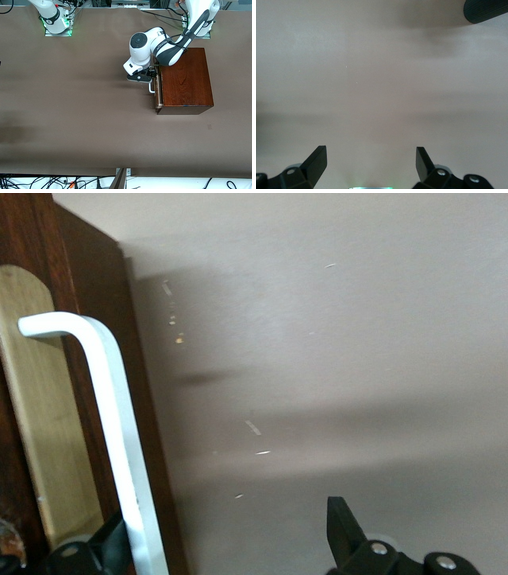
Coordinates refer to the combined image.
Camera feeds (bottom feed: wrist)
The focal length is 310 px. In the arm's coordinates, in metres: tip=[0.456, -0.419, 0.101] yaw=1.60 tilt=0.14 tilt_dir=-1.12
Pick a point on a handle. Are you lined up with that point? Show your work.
Handle: pixel (112, 432)
Where the gripper would land: (260, 439)
Error right in the image ≈ -0.042 m
Error up in the image ≈ 0.050 m
Image right, in the arm's axes = (cos(yaw), sin(yaw)) = (cos(1.60), sin(1.60)) = (-0.029, 1.000)
Image up, in the arm's axes = (-sin(yaw), cos(yaw)) = (-1.000, -0.029)
Move = error right × image right + error up × image up = -0.042 × (-0.029, 1.000) + 0.050 × (-1.000, -0.029) = (-0.049, -0.043) m
Goal = tip + move = (0.456, -0.419) + (-0.049, -0.043) = (0.407, -0.462) m
Length of the move = √((-0.049)² + (-0.043)²) = 0.065 m
Lined up (within 0.02 m)? 0.065 ≥ 0.02, so no
